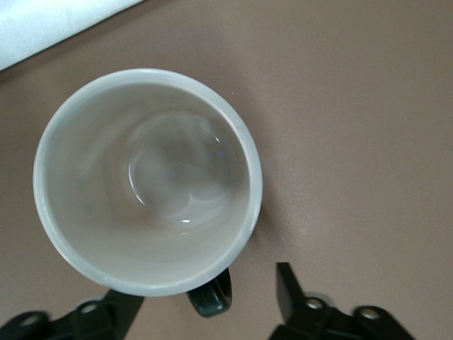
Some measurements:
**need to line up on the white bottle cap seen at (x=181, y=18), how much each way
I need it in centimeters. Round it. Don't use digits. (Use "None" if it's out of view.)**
None

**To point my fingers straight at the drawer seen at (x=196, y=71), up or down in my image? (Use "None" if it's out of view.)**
None

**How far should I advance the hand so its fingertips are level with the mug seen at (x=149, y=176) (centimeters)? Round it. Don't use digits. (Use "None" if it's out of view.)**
Four centimetres

